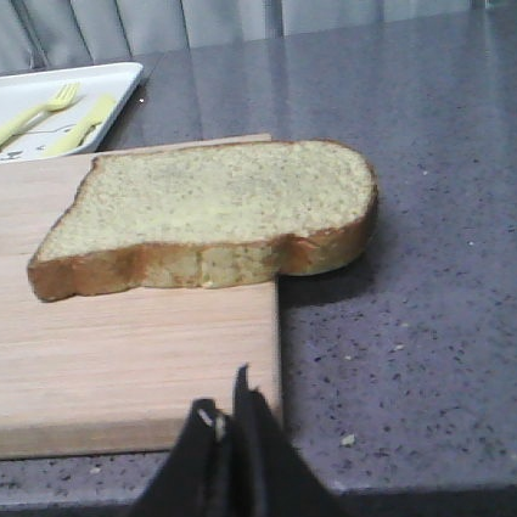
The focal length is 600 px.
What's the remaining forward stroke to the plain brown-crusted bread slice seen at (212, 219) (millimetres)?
146mm
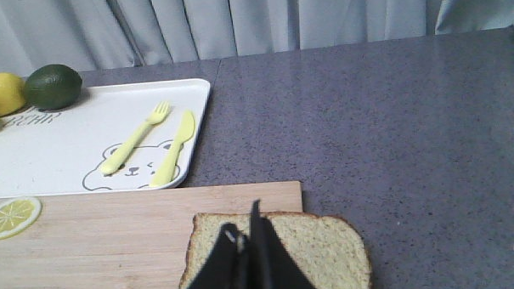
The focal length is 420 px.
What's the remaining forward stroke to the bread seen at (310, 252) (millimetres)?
174mm
